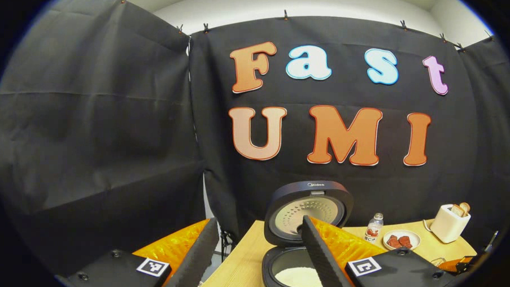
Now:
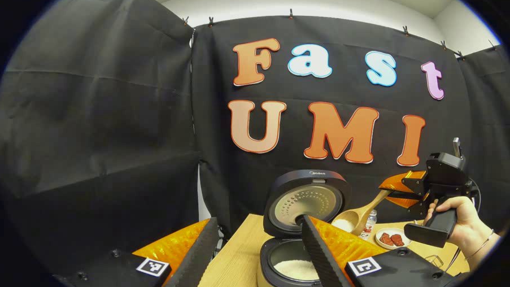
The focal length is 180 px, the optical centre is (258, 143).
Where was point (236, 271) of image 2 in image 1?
[241, 278]
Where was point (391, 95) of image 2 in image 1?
[394, 93]
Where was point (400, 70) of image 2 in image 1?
[402, 67]
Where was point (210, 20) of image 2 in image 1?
[205, 26]
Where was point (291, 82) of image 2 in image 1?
[291, 86]
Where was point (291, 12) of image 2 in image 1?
[285, 13]
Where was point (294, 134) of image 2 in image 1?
[296, 140]
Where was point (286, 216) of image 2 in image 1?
[287, 225]
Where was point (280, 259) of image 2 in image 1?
[283, 267]
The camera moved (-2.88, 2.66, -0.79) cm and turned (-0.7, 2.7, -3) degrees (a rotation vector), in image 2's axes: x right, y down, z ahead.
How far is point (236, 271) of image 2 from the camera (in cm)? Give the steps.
Same point in image 1: (241, 278)
Lens distortion: too large to triangulate
Depth by eye ≈ 44.6 cm
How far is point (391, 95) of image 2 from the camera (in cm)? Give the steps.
Same point in image 1: (394, 93)
Lens distortion: too large to triangulate
Depth by eye ≈ 68.5 cm
